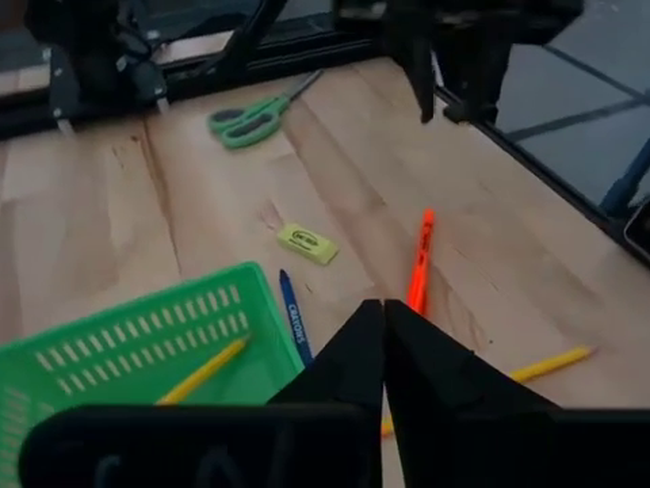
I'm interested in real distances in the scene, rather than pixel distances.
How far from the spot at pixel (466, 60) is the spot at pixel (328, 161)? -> 16.8 cm
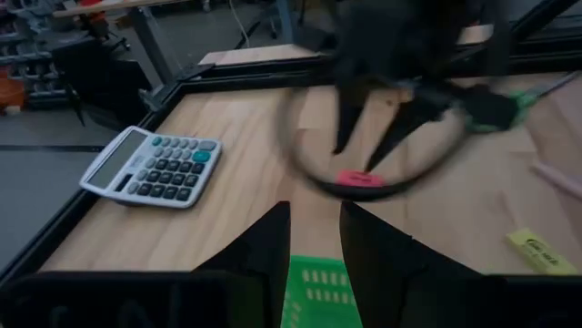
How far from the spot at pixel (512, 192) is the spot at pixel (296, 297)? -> 22.9 cm
